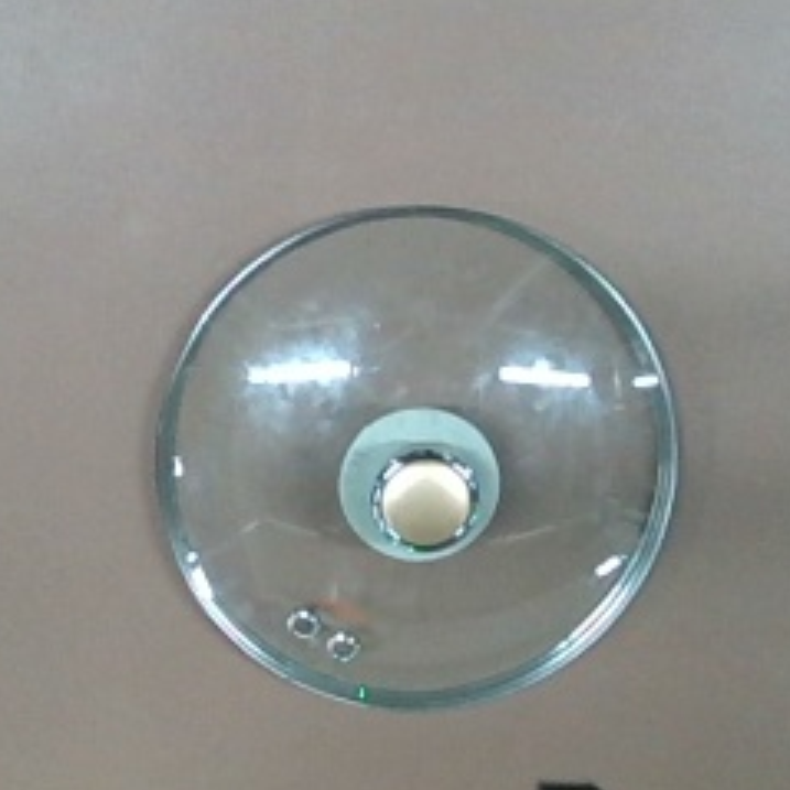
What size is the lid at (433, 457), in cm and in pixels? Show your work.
Physical span ≈ 24.0 cm
Endpoints: (157, 457), (675, 457)
Span in pixels = 675 - 157 = 518 px
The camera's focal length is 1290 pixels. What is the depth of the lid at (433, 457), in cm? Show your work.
Depth = focal length * physical span / span in pixels = 1290 * 24.0 / 518 = 59.8 cm
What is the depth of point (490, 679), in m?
0.61
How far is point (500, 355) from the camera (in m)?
0.59
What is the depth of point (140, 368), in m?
0.60
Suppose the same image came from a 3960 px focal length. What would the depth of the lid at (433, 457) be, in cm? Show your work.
Depth = focal length * physical span / span in pixels = 3960 * 24.0 / 518 = 183.5 cm
